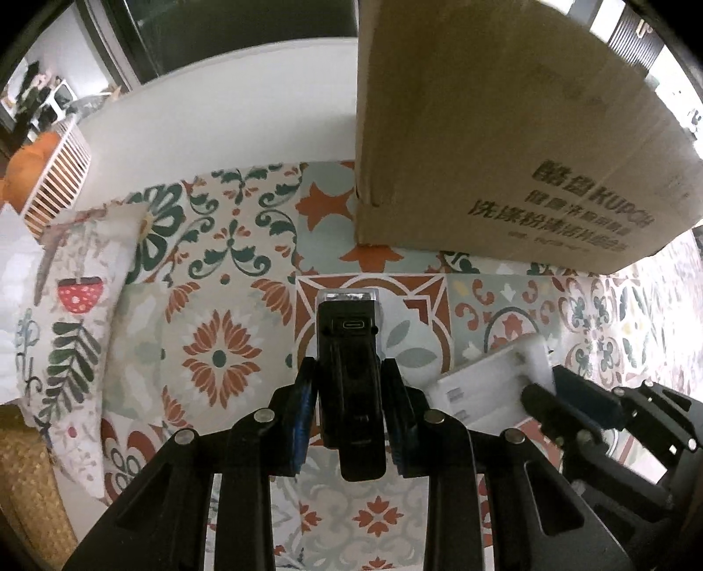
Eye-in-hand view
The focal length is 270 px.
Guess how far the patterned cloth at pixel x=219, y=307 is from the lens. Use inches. 6.1 in
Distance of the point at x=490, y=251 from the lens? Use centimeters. 15.3 cm
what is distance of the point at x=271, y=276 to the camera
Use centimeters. 16.1 cm
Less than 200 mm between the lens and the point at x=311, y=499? Yes
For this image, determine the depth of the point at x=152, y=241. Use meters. 0.169 m
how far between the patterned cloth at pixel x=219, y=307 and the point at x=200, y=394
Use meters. 0.056 m
